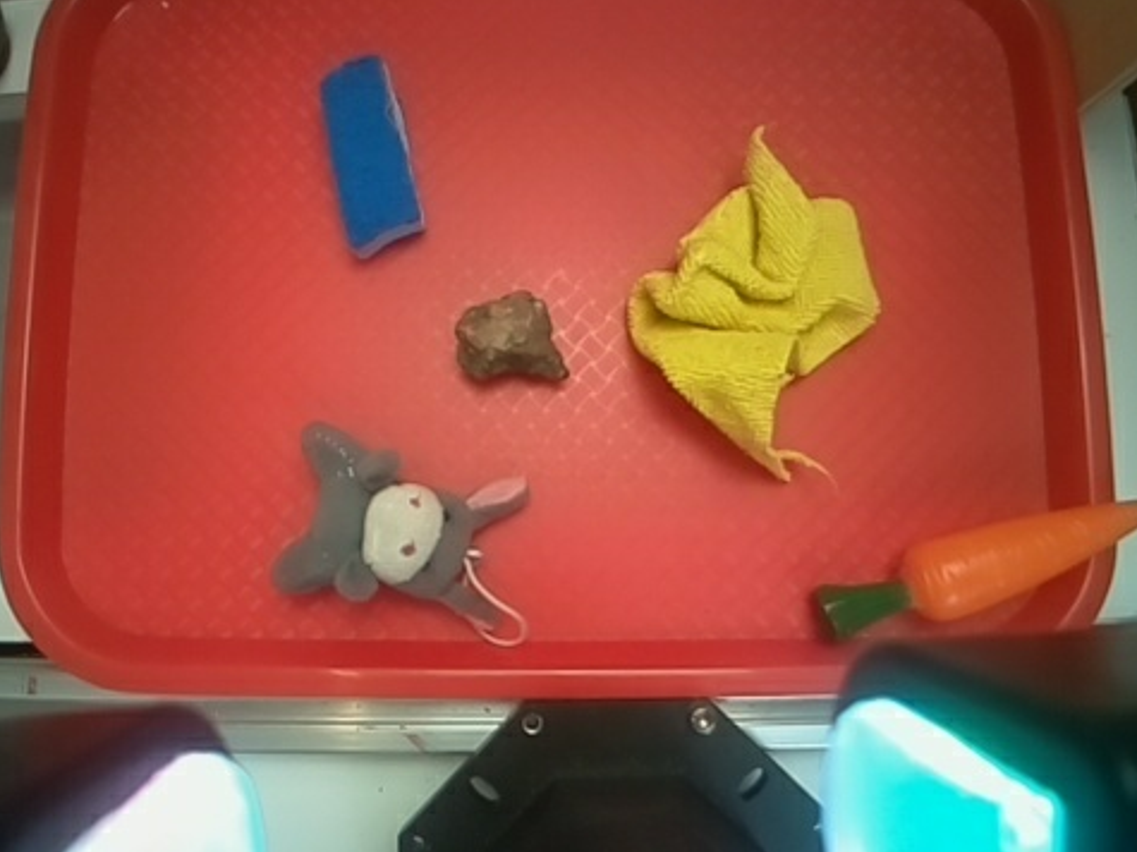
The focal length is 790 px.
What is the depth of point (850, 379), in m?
0.314
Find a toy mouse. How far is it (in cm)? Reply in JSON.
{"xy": [391, 532], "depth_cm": 27.9}
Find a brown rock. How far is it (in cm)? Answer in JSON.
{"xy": [511, 341], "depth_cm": 29.6}
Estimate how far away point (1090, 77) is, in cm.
30.8
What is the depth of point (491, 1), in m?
0.322
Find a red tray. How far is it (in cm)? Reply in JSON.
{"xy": [544, 652], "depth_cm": 29.5}
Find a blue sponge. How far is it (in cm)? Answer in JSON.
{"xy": [372, 154], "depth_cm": 31.0}
